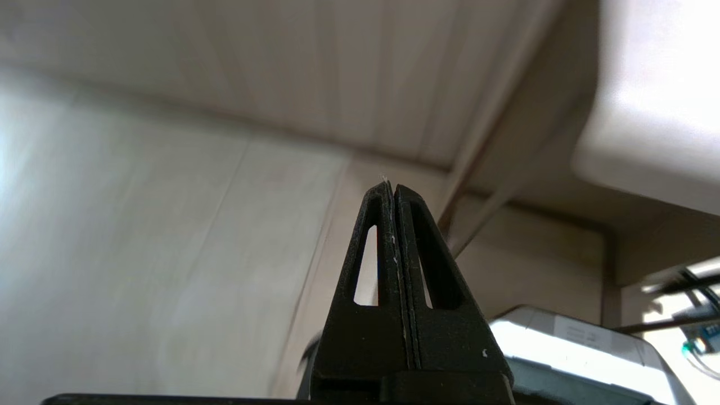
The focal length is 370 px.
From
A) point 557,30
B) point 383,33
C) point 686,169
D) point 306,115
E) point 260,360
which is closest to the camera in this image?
point 686,169

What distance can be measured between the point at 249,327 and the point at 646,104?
0.829m

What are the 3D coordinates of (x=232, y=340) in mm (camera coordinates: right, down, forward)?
(-293, 304, 839)

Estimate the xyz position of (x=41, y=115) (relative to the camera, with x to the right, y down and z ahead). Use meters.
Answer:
(-0.937, -0.274, 1.070)

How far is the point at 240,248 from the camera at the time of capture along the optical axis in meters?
0.915

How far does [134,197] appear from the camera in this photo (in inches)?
38.21

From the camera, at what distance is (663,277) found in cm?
85.8

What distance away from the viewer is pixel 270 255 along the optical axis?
910mm

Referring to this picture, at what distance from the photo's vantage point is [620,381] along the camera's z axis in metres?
0.647

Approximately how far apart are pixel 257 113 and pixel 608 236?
3.339ft

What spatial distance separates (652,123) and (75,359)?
1.107 meters

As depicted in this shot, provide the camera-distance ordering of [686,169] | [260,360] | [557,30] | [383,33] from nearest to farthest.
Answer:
[686,169] → [557,30] → [383,33] → [260,360]

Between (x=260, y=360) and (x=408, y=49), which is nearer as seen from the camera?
(x=408, y=49)

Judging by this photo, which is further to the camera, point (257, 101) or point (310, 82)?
point (257, 101)

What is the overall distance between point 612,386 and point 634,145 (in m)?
0.591

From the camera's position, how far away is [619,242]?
0.993m

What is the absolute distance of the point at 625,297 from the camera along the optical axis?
37.12 inches

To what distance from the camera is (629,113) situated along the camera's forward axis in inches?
9.69

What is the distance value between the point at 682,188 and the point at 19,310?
124.2 centimetres

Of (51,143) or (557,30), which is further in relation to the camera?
(51,143)

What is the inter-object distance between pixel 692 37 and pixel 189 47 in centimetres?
89.3

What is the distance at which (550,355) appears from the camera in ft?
2.197

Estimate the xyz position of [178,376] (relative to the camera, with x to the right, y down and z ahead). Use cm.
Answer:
(-40.8, 37.7, 81.4)
